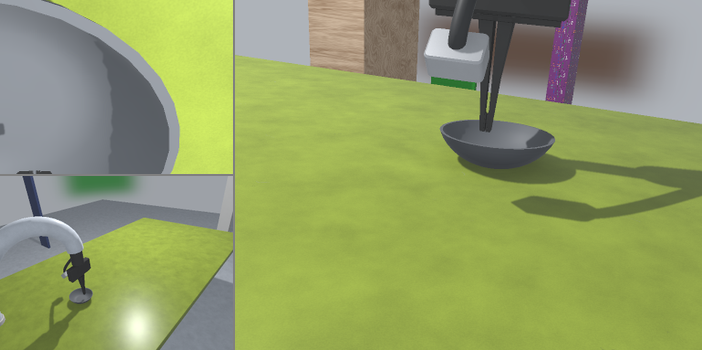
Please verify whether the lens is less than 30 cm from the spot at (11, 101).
Yep.

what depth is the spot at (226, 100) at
Approx. 15 cm.

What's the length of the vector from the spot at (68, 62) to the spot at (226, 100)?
Approx. 7 cm.

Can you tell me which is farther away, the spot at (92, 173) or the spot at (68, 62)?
The spot at (92, 173).

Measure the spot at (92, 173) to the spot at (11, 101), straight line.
Approx. 4 cm.

